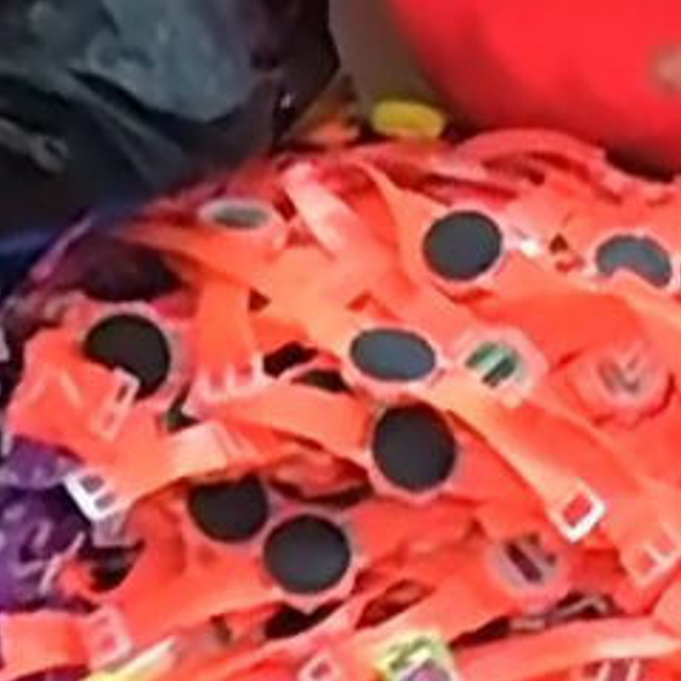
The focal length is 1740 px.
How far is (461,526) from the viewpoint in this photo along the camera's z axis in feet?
2.085

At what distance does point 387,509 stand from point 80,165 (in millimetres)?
162

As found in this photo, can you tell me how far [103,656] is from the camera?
0.621 metres

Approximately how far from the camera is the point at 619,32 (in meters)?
0.722

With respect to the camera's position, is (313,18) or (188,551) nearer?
(188,551)

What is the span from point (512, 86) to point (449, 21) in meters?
0.038

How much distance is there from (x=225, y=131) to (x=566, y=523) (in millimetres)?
181

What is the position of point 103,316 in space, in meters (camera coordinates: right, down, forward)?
(-0.085, -0.008, 0.644)

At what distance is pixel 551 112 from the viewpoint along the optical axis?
2.520 ft

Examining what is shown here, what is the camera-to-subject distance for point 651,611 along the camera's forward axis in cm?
62.9

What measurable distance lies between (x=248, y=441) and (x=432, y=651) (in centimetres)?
10.0

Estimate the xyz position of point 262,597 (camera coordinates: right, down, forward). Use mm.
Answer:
(-29, 93, 629)

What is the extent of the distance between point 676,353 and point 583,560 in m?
0.085

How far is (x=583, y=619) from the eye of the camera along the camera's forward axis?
636 millimetres

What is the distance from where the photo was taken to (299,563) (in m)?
0.643

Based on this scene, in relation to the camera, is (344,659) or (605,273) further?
(605,273)

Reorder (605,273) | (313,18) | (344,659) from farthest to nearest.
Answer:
(313,18) > (605,273) > (344,659)

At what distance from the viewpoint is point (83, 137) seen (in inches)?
23.11

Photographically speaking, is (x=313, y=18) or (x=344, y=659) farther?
(x=313, y=18)

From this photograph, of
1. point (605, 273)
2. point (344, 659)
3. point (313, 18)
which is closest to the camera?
point (344, 659)

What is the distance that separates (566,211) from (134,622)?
9.35 inches

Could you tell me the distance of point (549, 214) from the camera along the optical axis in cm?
70.6

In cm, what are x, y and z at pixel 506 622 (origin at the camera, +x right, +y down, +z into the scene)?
(6.1, 10.4, 63.1)
